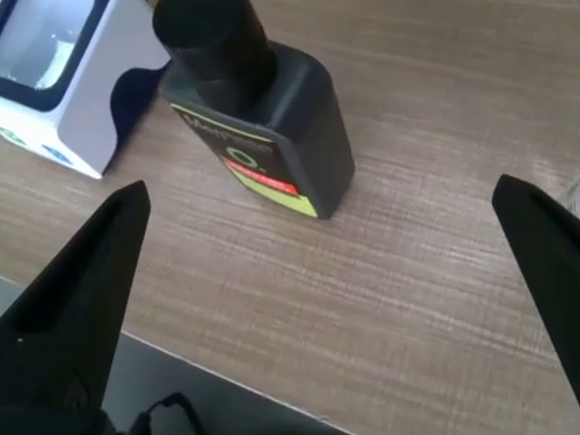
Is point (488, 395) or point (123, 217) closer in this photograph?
point (123, 217)

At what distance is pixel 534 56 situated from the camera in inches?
9.75

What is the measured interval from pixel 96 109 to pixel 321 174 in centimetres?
16.0

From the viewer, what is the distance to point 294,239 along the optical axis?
0.815 feet

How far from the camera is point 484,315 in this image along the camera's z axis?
8.45 inches

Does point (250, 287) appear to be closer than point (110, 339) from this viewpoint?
No

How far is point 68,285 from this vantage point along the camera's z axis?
85 mm

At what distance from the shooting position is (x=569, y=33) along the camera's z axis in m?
0.25

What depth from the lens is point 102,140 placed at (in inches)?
11.13

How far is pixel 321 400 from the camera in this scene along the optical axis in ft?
0.72

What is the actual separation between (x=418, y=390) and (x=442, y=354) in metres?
0.02

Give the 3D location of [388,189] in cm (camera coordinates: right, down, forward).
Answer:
(5.4, -1.6, 24.5)

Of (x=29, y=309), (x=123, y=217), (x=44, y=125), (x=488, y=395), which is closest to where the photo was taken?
(x=29, y=309)

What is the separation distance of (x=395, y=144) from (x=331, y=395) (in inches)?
5.52

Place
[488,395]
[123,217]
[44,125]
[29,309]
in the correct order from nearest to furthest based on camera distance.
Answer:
[29,309] < [123,217] < [488,395] < [44,125]

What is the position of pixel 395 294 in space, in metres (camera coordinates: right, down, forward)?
(0.054, 0.040, 0.227)

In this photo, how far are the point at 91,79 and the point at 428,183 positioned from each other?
21.1 cm

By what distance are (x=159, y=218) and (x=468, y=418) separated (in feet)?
0.66

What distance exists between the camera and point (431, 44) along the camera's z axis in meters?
0.27

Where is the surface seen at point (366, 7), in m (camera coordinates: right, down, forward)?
(0.049, -0.136, 0.284)

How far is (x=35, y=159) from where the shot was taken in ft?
1.02

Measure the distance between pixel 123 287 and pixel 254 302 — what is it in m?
0.15

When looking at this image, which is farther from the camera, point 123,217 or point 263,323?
point 263,323
